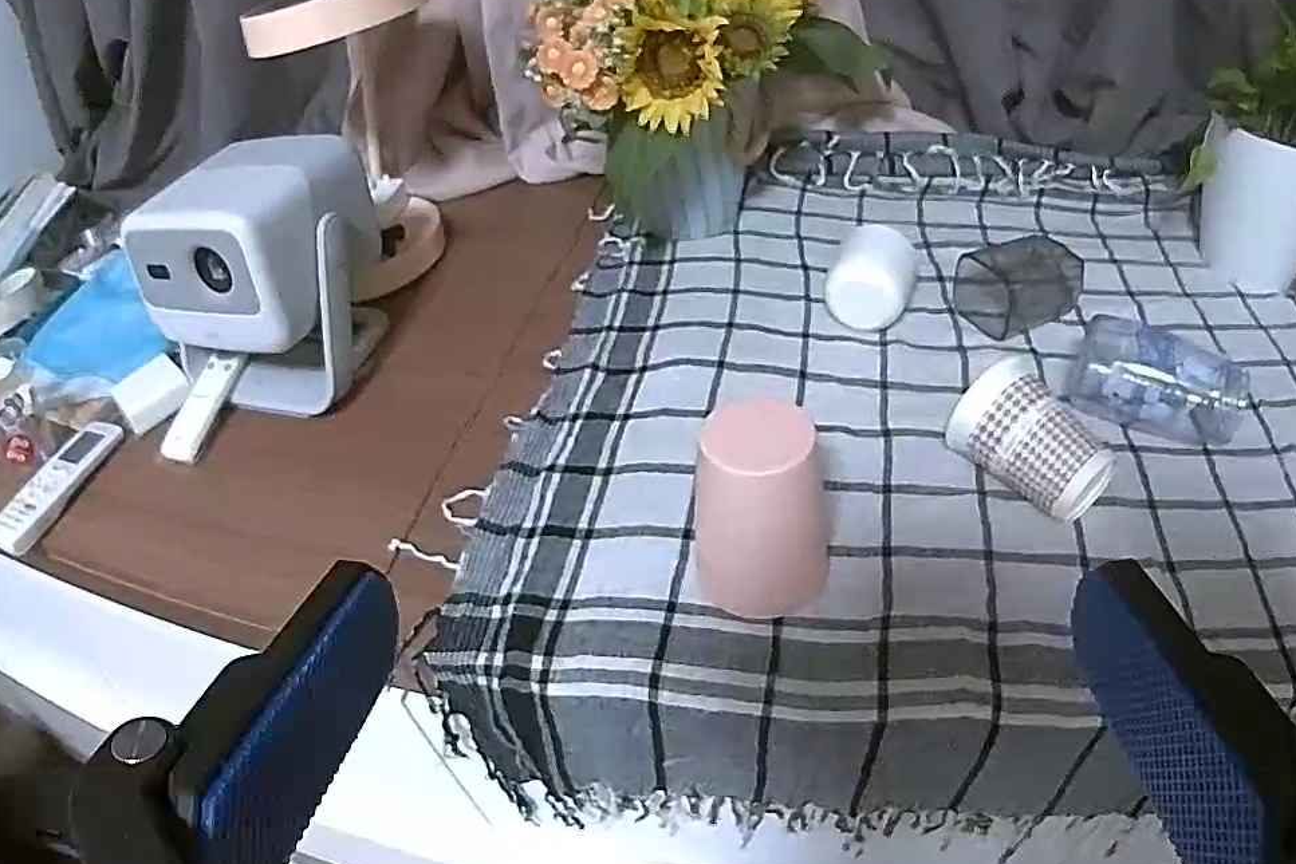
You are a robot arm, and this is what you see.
Between the checkered paper cup located at (1008, 425) and the potted plant located at (1268, 164), the more distant from the lens is the potted plant.
The breadth of the white cup located at (874, 273) is about 0.06 m.
The pink cup located at (761, 527) has a depth from the camera of 0.39 m.
The breadth of the pink cup located at (761, 527) is about 0.07 m.
The estimated depth of the white cup located at (874, 273) from the camera is 0.62 m.
